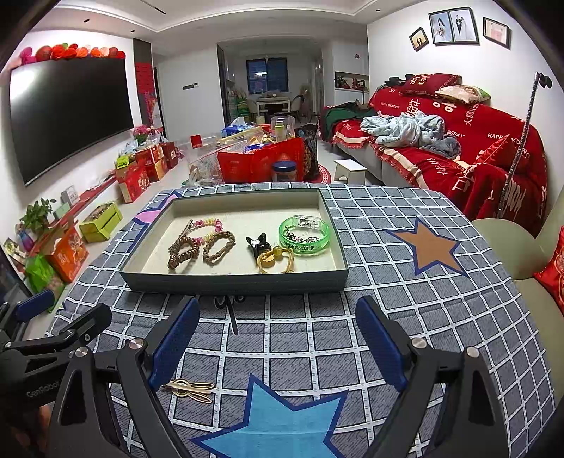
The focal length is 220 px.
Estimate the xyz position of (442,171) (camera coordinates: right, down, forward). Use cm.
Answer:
(85.3, -35.6, 82.4)

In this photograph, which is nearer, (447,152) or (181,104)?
(447,152)

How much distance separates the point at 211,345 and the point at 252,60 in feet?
21.368

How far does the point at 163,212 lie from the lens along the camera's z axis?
360mm

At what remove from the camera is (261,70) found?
4541mm

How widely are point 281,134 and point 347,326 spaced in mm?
1093

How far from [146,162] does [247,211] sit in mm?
2400

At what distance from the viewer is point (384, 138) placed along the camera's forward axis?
124.8cm

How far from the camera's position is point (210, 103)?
149.91 inches

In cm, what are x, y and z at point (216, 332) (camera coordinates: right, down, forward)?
(-6.2, 9.5, 20.5)

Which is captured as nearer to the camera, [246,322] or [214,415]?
[214,415]

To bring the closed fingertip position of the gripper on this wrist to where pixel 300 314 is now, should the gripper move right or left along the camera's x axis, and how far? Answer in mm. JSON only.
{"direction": "right", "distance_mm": 24}

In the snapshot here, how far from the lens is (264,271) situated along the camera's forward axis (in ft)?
0.850

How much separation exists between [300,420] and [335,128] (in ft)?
8.608

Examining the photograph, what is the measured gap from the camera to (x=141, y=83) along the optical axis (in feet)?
7.163

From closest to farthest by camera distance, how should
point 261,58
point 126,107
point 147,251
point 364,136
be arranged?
1. point 147,251
2. point 364,136
3. point 126,107
4. point 261,58

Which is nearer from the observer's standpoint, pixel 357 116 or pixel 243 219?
pixel 243 219

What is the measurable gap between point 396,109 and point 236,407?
8.721ft

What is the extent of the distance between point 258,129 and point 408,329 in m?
1.035

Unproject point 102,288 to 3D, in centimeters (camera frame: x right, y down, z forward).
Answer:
(-26.9, 7.4, 25.0)

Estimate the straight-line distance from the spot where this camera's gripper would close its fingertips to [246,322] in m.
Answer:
0.102

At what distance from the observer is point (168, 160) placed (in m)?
2.485

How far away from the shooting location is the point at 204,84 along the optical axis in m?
3.540

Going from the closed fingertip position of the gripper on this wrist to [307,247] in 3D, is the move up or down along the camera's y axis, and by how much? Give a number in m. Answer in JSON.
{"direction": "up", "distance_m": 0.027}

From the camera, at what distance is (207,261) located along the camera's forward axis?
28.7 cm

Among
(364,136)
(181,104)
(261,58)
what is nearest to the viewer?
(364,136)

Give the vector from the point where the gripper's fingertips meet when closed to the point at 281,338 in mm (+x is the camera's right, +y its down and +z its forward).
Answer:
(4, 59, 68)
